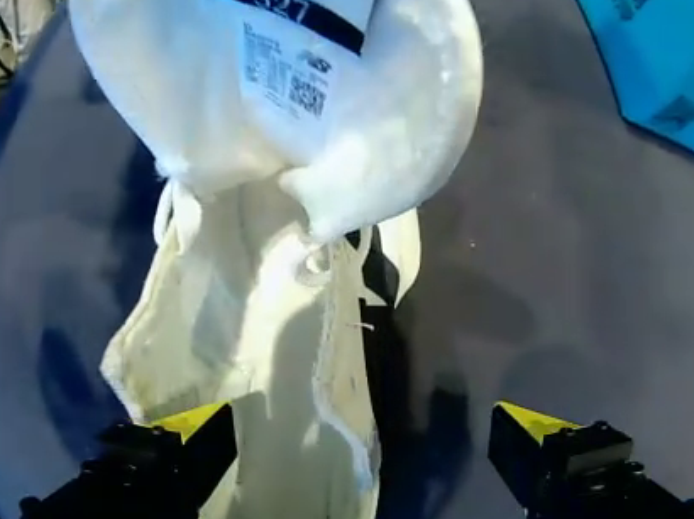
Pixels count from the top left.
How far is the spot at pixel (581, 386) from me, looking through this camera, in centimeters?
I'd estimate 17.8 cm.
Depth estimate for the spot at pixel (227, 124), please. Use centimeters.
Somewhere near 8.9 cm.
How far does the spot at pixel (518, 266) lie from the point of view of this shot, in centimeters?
Looks like 19.3 cm.
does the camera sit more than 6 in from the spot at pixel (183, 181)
No
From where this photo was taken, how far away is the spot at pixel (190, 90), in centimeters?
Looks like 7.2 cm.
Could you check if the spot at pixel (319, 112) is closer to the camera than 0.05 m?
No
